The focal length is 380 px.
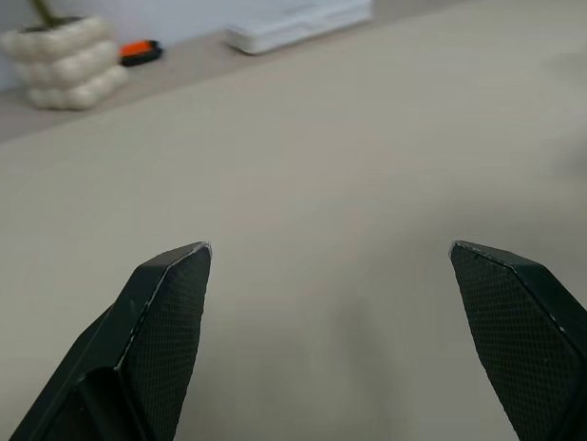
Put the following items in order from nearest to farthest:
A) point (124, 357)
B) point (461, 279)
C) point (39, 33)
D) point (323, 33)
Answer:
point (124, 357) < point (461, 279) < point (39, 33) < point (323, 33)

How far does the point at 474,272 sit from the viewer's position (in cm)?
9.1

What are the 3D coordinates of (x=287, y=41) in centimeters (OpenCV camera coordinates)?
(-0.8, -23.7, 49.6)

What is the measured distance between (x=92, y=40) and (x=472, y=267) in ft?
1.562

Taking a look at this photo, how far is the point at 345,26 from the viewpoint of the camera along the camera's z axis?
522 millimetres

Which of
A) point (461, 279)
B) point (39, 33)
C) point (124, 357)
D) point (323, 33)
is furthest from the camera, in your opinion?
point (323, 33)

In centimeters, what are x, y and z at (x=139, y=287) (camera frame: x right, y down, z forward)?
(-2.9, 1.2, 6.9)

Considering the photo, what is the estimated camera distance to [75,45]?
40.1 cm

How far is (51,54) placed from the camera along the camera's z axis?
0.388 meters

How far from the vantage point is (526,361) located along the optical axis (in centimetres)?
7.0

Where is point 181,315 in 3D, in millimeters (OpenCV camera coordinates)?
(-23, 20, 79)

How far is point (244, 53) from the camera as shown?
495 millimetres

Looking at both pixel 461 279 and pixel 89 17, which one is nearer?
pixel 461 279

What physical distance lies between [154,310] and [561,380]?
7.0 cm

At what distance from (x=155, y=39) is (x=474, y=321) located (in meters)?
0.622

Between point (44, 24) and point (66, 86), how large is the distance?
0.076 meters

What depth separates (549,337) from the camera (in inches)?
2.49

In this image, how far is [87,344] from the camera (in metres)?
0.061

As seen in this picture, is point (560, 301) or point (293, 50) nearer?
point (560, 301)

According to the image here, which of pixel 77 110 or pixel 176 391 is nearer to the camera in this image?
pixel 176 391

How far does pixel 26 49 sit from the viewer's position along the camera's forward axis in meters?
0.394

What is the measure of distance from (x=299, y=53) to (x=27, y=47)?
29.5 centimetres
